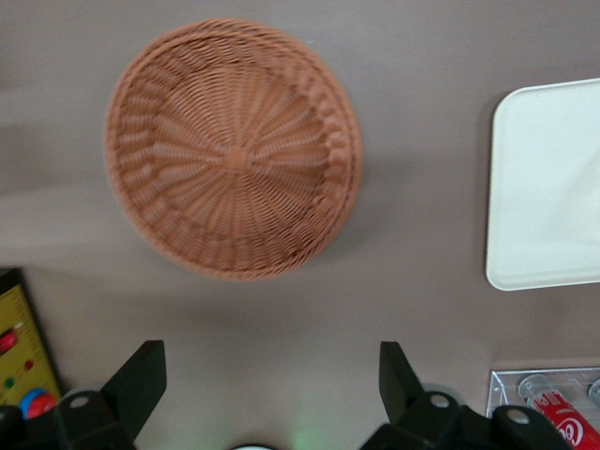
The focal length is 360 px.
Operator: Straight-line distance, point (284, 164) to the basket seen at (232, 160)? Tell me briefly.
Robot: They're about 65 mm apart.
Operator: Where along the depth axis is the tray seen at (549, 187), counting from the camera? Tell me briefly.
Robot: 462 mm, roughly.
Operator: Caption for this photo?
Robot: A robot gripper hovers over a gray table holding a round wicker basket, a white tray and other items.
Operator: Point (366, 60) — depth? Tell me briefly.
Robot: Roughly 420 mm.
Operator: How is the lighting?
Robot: Dim and soft, with faint shadows
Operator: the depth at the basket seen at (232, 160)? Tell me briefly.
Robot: Looks like 454 mm.
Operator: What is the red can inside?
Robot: A clear plastic container
